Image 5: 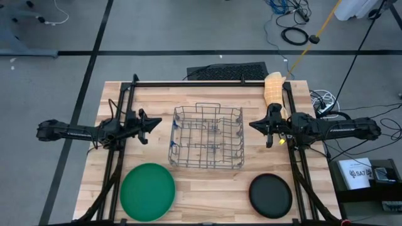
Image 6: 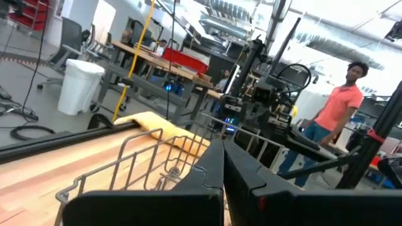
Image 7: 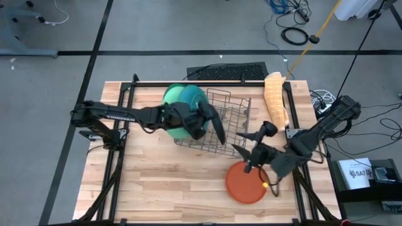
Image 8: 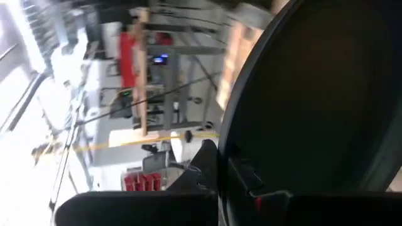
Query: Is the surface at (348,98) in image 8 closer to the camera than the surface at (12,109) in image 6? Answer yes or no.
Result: yes
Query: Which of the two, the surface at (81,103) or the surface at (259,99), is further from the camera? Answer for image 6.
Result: surface at (81,103)
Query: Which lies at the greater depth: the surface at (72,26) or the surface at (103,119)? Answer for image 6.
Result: surface at (72,26)
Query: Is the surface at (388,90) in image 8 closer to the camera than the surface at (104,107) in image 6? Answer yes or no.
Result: yes
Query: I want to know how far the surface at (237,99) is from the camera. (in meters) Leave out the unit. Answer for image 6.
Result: 0.58
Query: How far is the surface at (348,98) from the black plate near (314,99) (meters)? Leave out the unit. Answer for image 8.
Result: 0.03
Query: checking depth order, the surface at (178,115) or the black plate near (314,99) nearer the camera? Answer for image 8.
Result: black plate near (314,99)
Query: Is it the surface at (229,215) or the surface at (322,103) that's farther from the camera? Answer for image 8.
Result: surface at (322,103)
